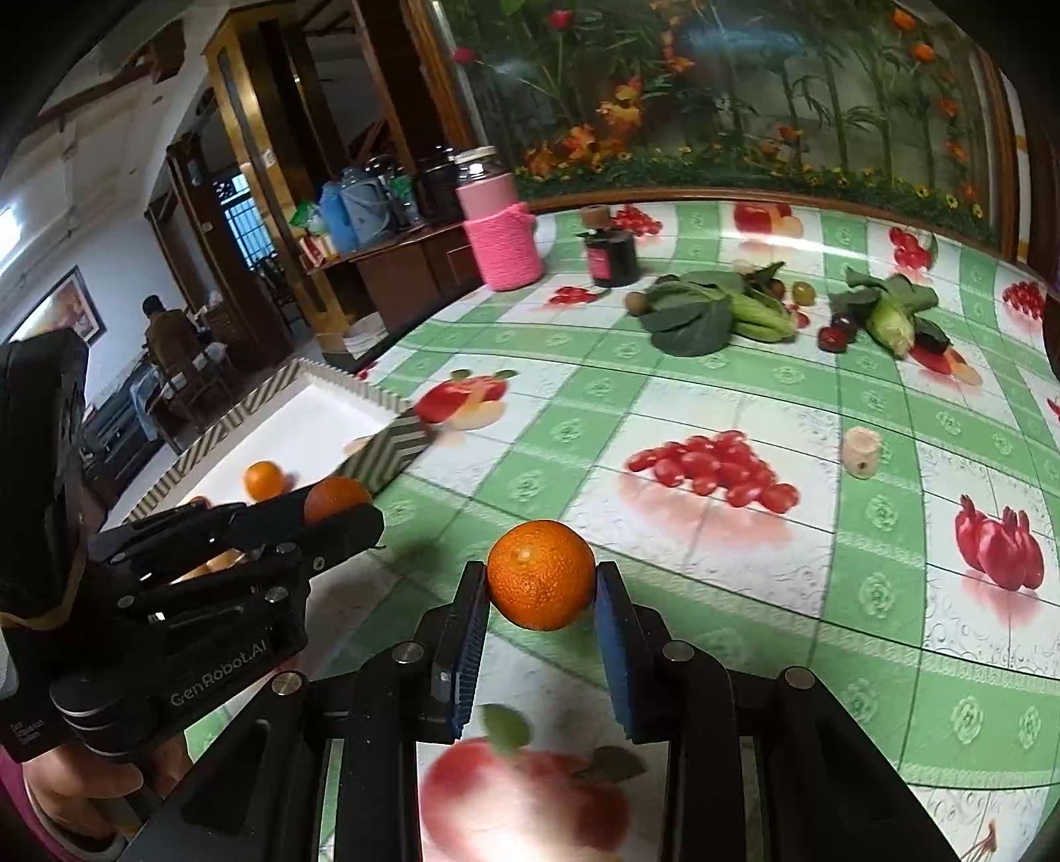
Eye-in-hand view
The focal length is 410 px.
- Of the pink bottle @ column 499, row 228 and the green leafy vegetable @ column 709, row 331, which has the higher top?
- the pink bottle
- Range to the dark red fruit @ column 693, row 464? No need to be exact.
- around 21 cm
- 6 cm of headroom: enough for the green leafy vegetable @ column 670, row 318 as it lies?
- yes
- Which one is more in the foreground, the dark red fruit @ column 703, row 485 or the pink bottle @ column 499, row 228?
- the dark red fruit
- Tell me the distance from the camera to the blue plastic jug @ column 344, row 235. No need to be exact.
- around 140 cm
